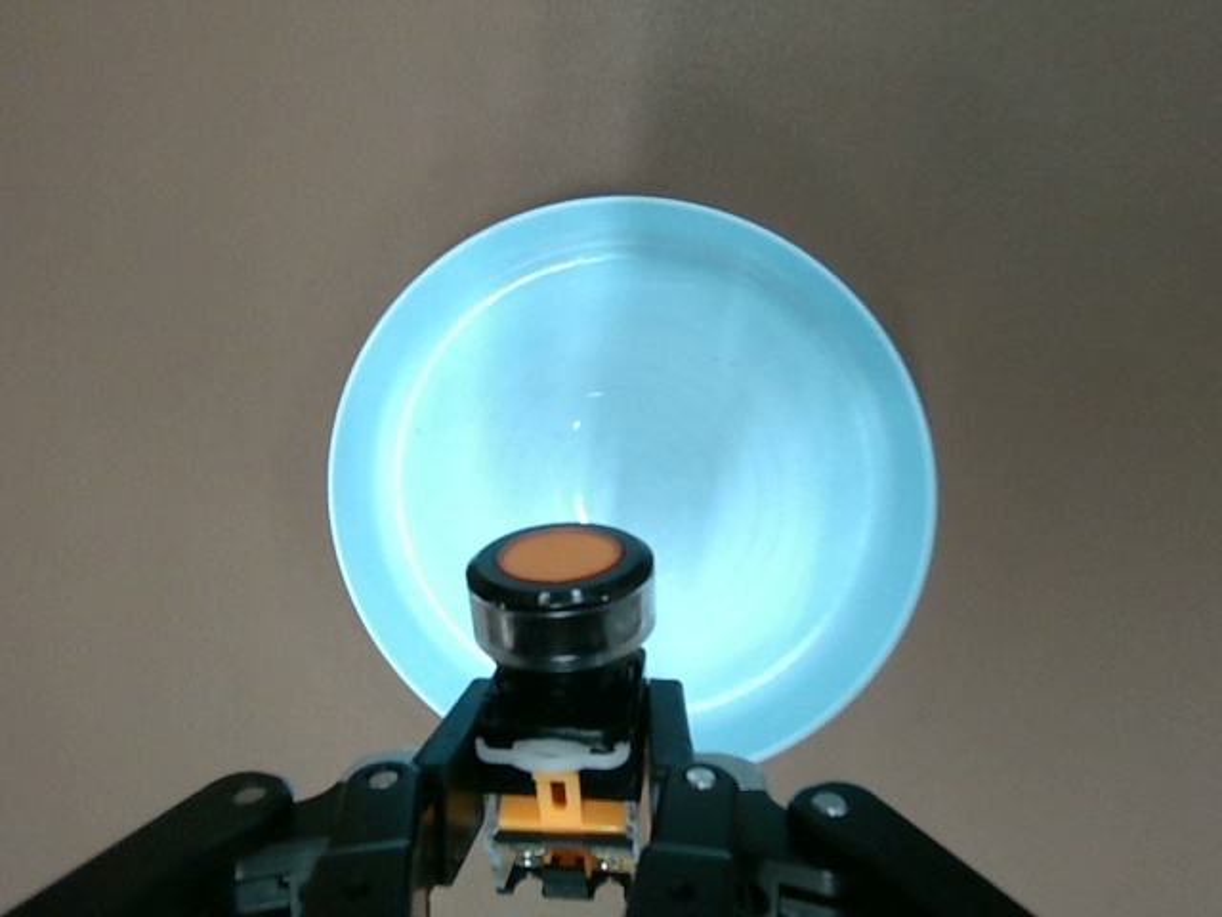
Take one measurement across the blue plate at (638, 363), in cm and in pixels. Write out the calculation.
Actual span ≈ 18.2 cm
Edges: (337, 423), (934, 513)
Span in the image = √((934 − 337)² + (513 − 423)²) = 604 px
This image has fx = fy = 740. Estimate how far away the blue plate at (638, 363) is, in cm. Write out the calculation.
Distance from the camera = focal length × actual span ÷ span in the image = 740 × 18.2 ÷ 604 = 22.3 cm
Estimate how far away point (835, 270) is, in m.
0.223
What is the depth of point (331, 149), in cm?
22.7
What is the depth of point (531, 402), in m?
0.233
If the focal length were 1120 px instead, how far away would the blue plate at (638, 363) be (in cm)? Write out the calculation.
Distance from the camera = focal length × actual span ÷ span in the image = 1120 × 18.2 ÷ 604 = 33.7 cm
